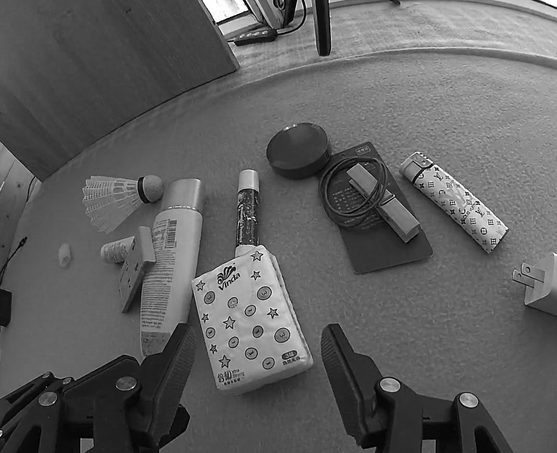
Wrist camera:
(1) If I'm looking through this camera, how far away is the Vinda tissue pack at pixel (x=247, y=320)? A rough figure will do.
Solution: Somewhere near 6 in.
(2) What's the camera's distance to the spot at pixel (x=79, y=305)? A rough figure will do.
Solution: Its depth is about 10 in.
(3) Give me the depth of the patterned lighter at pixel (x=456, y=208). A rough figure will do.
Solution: I'd say 6 in.
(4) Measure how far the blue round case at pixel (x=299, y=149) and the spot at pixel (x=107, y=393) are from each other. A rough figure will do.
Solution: Somewhere around 7 in.
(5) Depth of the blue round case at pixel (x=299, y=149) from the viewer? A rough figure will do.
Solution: Somewhere near 8 in.
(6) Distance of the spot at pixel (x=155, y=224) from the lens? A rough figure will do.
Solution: The camera is 8 in from the spot at pixel (x=155, y=224).
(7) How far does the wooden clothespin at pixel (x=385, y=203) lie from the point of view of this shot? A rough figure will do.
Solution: Estimated at 6 in.
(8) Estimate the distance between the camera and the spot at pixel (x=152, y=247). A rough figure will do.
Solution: About 8 in from the camera.
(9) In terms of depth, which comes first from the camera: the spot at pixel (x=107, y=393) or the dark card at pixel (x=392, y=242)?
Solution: The spot at pixel (x=107, y=393).
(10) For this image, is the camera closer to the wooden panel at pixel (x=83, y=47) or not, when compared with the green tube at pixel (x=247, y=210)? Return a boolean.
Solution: False
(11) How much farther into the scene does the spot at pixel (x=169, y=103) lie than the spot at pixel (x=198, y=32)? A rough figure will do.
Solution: By about 3 in.
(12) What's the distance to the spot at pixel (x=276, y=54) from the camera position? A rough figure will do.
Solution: Depth: 12 in.
